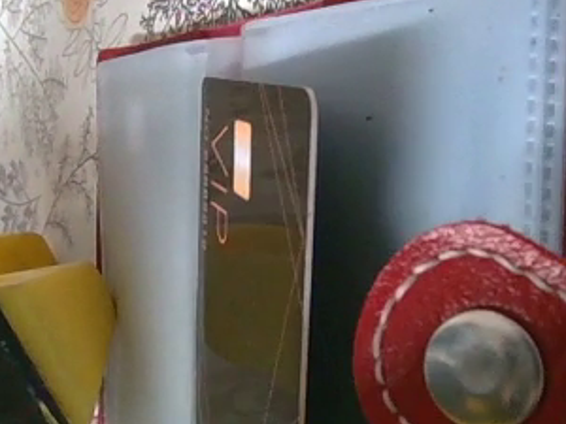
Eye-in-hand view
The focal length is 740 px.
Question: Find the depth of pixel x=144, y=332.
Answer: Pixel x=144, y=332 sits about 152mm away.

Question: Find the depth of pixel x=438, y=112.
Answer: Pixel x=438, y=112 sits about 85mm away.

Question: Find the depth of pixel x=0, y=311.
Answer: Pixel x=0, y=311 sits about 137mm away.

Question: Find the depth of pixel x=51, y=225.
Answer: Pixel x=51, y=225 sits about 264mm away.

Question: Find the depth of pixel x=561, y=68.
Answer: Pixel x=561, y=68 sits about 73mm away.

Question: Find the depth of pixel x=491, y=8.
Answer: Pixel x=491, y=8 sits about 79mm away.

